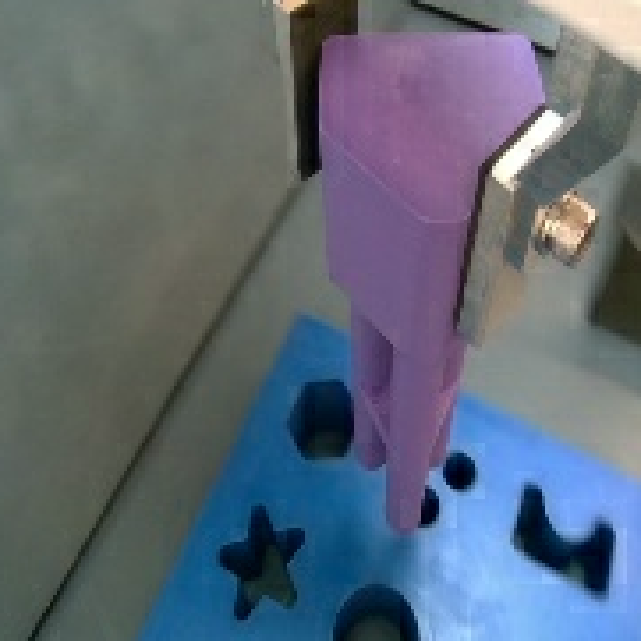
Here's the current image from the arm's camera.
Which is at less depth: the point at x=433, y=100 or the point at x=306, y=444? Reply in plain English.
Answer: Between the point at x=433, y=100 and the point at x=306, y=444, the one closer to the camera is the point at x=433, y=100.
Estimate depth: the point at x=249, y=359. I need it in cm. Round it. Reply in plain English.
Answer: The depth at the point at x=249, y=359 is 41 centimetres.
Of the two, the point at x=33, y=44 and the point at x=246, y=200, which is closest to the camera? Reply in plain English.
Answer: Of the point at x=33, y=44 and the point at x=246, y=200, nearest the camera position is the point at x=33, y=44.
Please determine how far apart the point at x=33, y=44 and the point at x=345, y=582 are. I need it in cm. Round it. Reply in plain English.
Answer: The distance separating the point at x=33, y=44 and the point at x=345, y=582 is roughly 28 centimetres.
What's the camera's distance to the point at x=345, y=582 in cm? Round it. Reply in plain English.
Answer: The depth of the point at x=345, y=582 is 28 centimetres.
